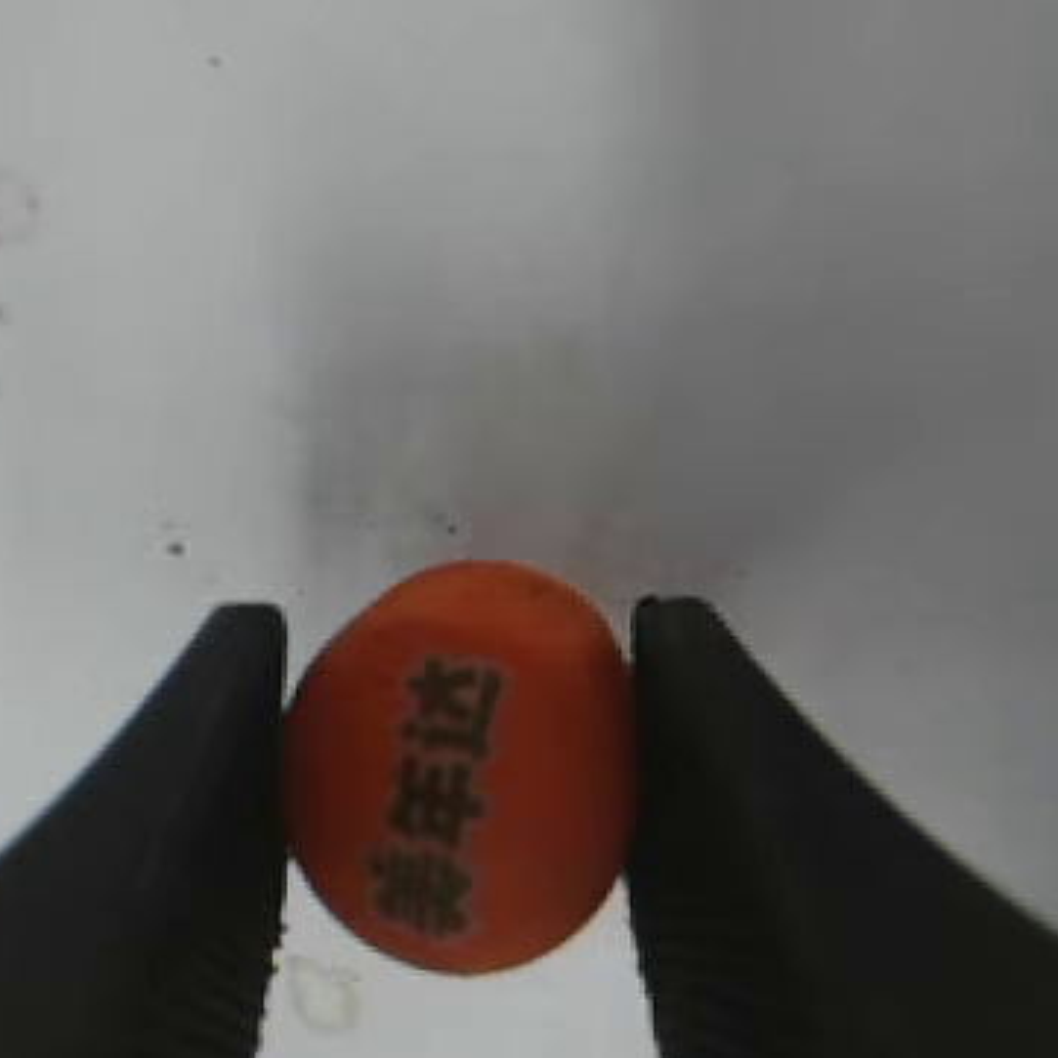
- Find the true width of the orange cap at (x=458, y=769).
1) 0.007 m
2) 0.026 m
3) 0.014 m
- 2
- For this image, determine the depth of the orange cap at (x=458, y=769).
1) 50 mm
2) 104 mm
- 2
